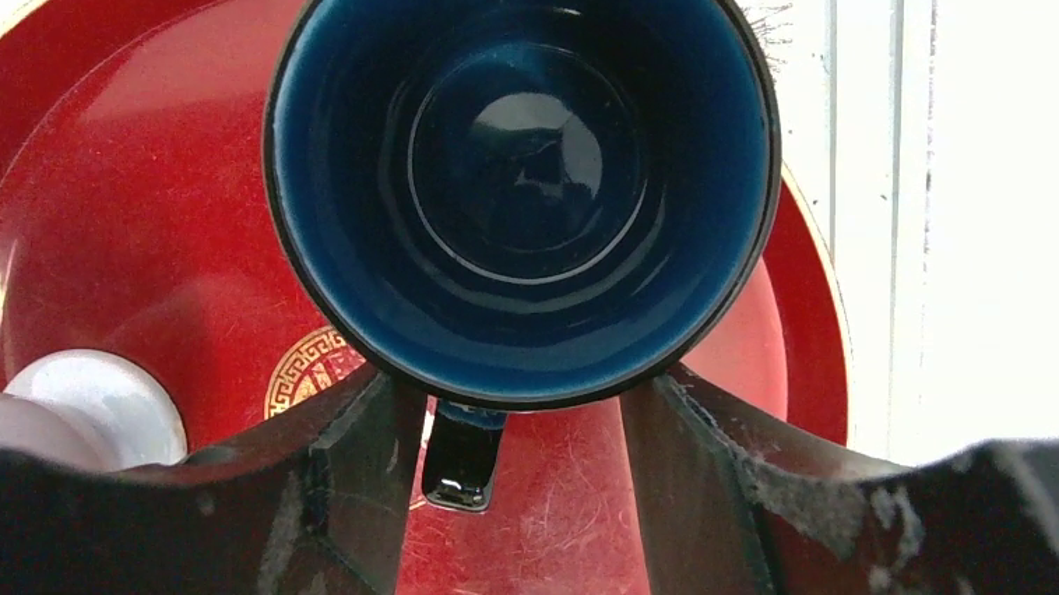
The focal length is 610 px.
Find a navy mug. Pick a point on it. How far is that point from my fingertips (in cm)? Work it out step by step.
Where the fingertips would meet: at (522, 341), depth ~ 14.9 cm
Navy mug: at (521, 116), depth ~ 12.8 cm
Forward = object depth - fingertip depth = 12.8 - 14.9 = -2.1 cm
Right of the fingertips ~ 0.0 cm
Down from the fingertips ~ -5.0 cm
Straight-line distance = sqrt(forward**2 + right**2 + down**2) = sqrt((-2.1)**2 + 0.0**2 + (-5.0)**2) = 5.4 cm
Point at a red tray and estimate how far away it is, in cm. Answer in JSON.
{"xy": [102, 242], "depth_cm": 19.5}
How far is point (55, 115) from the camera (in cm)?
18.8
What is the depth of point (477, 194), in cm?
13.1
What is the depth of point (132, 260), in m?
0.197
